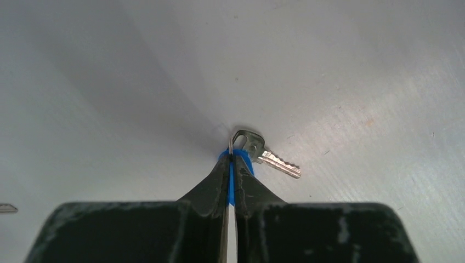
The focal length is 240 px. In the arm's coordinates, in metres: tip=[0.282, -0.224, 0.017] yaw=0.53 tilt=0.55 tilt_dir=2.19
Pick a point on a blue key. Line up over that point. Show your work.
Blue key: at (264, 154)
Spot straight below the gripper: (231, 156)
Error right in the image ≈ 0.021 m
Error up in the image ≈ 0.003 m
Image right, in the arm's axes = (cos(yaw), sin(yaw)) = (cos(0.53), sin(0.53)) = (0.863, 0.506)
Image up, in the arm's axes = (-sin(yaw), cos(yaw)) = (-0.506, 0.863)
Move = error right * image right + error up * image up = 0.021 * (0.863, 0.506) + 0.003 * (-0.506, 0.863) = (0.017, 0.013) m
Goal = tip + move = (0.282, -0.224) + (0.017, 0.013) = (0.299, -0.211) m
Distance to move = sqrt(0.017^2 + 0.013^2) = 0.021 m
Lined up before the move (within 0.02 m)? 0.021 >= 0.02, so no
